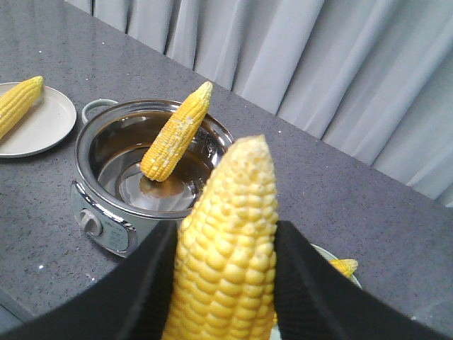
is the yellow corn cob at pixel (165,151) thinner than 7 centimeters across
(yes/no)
yes
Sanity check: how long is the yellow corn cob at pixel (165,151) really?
17.9 centimeters
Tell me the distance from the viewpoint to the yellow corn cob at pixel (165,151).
54.0 centimeters
